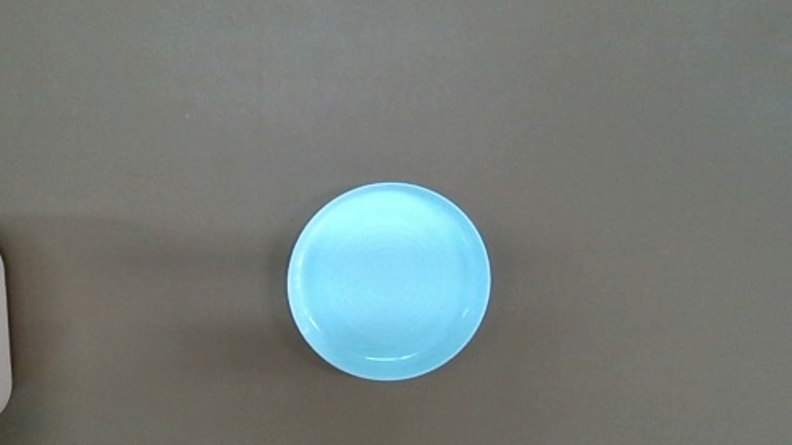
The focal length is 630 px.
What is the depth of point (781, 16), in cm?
54.6
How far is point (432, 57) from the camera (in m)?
0.552
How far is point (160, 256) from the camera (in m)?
0.581
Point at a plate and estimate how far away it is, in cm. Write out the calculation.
Position in the image: (390, 277)
Endpoints: (288, 281), (490, 281)
Apparent span = 490 - 288 = 202 px
Real span ≈ 18.3 cm
Distance from the camera = focal length · real span / apparent span = 630 · 18.3 / 202 = 57.1 cm
